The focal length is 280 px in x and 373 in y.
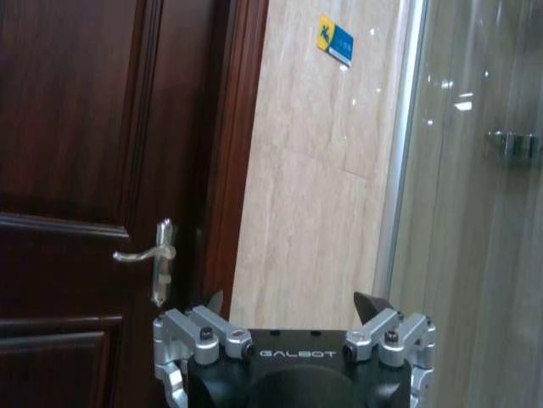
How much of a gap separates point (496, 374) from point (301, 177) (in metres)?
0.538

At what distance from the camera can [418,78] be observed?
0.853 m

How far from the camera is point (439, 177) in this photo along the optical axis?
2.529 feet

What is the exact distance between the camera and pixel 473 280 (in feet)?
2.202

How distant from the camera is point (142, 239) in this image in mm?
565

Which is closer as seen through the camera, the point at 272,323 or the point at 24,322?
the point at 24,322

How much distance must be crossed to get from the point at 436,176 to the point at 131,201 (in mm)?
771

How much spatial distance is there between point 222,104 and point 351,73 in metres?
0.373

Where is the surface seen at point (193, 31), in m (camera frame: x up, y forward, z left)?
(0.279, 0.590, 0.179)

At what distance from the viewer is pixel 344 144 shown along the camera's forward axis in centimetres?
73.4

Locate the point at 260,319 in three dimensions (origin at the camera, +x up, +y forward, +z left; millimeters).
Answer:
(-188, 615, 37)

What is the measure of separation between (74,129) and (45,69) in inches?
3.29

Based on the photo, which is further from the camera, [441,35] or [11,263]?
[441,35]

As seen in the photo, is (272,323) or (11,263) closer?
(11,263)

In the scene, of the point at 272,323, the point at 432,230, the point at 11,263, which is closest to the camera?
the point at 11,263

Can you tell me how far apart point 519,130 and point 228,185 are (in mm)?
687

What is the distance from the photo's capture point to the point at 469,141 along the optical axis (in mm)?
735

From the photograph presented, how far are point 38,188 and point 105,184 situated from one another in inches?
3.95

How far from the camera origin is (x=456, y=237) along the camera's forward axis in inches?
28.06

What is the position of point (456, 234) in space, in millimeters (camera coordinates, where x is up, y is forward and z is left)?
(-54, 715, -463)

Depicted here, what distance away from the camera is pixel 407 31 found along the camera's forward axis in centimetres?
86.1

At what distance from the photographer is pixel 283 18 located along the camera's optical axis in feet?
2.037

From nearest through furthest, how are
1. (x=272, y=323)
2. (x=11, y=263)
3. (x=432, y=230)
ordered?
(x=11, y=263), (x=272, y=323), (x=432, y=230)
